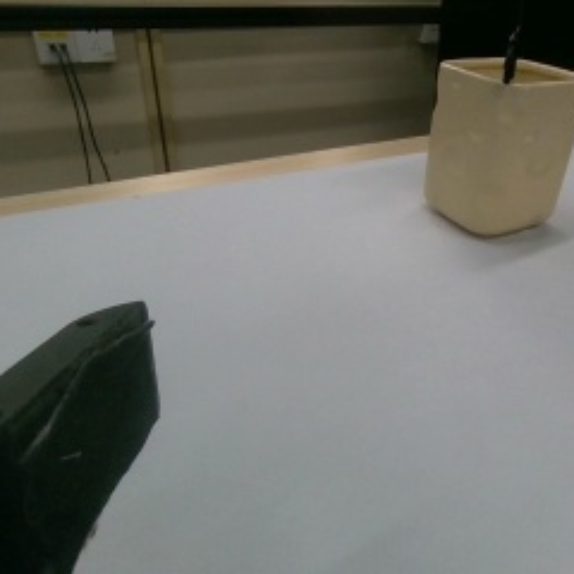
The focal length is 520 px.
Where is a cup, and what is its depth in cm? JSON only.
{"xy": [503, 125], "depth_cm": 32.7}
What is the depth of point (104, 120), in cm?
134.1
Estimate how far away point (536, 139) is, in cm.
33.8
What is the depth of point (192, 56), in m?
1.398
